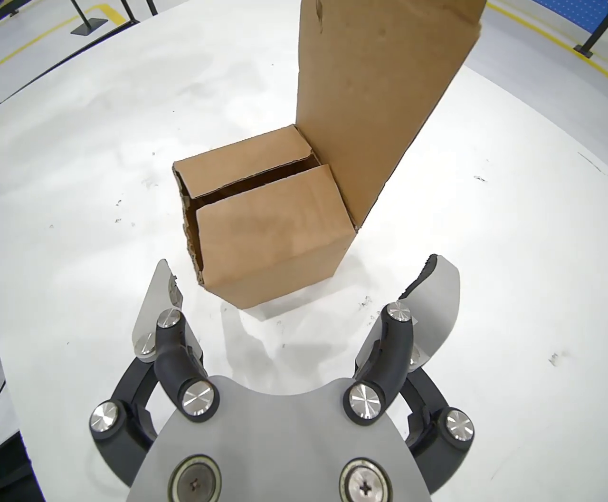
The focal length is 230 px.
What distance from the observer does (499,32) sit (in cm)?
139.1

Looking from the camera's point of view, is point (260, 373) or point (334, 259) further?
point (260, 373)

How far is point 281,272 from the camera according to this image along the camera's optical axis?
123 millimetres

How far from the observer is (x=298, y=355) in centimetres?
16.4

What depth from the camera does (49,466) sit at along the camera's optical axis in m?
0.148

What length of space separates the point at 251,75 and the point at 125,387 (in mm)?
339

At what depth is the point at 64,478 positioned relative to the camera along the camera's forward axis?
5.68 inches

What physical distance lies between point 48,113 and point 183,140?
233 mm

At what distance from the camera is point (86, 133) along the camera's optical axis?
0.269 metres

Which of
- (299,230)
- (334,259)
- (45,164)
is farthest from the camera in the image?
(45,164)

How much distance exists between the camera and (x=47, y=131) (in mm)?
281

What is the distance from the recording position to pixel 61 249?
0.696ft

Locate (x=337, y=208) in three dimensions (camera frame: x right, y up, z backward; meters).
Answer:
(0.023, 0.019, -0.112)

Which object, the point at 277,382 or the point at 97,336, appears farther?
the point at 97,336

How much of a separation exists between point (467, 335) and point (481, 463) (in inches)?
3.12

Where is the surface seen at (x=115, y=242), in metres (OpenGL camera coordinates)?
(-0.159, 0.005, -0.209)

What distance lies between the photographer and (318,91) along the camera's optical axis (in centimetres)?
9.9

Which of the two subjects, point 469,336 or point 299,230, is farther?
point 469,336

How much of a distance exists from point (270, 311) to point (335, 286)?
5.4cm

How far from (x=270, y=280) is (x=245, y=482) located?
0.286 ft

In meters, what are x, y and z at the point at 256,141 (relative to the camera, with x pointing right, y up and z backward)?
(-0.019, 0.060, -0.128)

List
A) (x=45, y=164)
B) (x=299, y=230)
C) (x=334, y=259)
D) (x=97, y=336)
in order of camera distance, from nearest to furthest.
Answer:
(x=299, y=230) < (x=334, y=259) < (x=97, y=336) < (x=45, y=164)

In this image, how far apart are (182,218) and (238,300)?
4.47 inches
